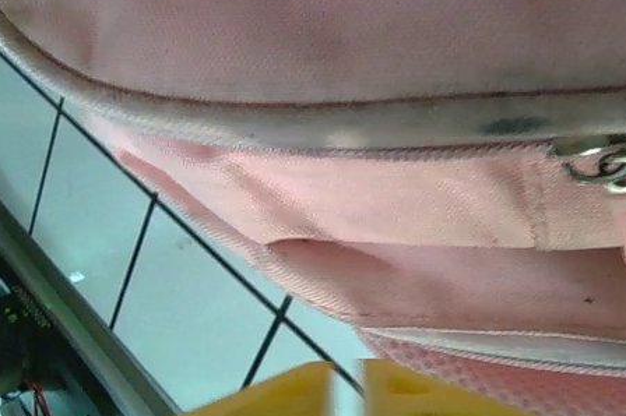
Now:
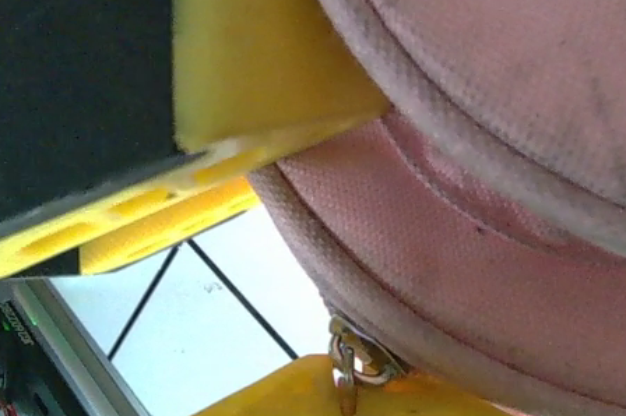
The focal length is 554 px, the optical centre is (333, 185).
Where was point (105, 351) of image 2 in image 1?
[107, 322]
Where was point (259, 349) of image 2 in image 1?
[230, 295]
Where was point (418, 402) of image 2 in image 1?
on the gripper
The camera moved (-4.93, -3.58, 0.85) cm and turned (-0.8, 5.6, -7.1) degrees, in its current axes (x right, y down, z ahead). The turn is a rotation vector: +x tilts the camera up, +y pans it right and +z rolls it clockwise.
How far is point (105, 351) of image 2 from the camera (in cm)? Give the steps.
Same point in image 1: (107, 322)
Lens distortion: small
With the camera's turn undone = (107, 322) rotated by (0.8, -5.6, 7.1) degrees = (26, 287)
Disparity in x = 26 − 105 = -79 px
Pixels from centre = 26 − 333 = -307 px
Depth = (focal length × move right − pixels from centre × move ahead) ÷ disparity = (554 × (-4.93) − (-307) × 0.85) ÷ (-79) = (-2731.22 − (-260.95)) ÷ (-79) = -2470.27 ÷ (-79) = 31.3 cm
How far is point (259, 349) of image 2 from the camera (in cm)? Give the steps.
Same point in image 1: (230, 295)
Lens distortion: small
With the camera's turn undone = (230, 295) rotated by (0.8, -5.6, 7.1) degrees = (160, 272)
Disparity in x = 160 − 259 = -99 px
Pixels from centre = 160 − 333 = -173 px
Depth = (focal length × move right − pixels from centre × move ahead) ÷ disparity = (554 × (-4.93) − (-173) × 0.85) ÷ (-99) = (-2731.22 − (-147.05)) ÷ (-99) = -2584.17 ÷ (-99) = 26.1 cm
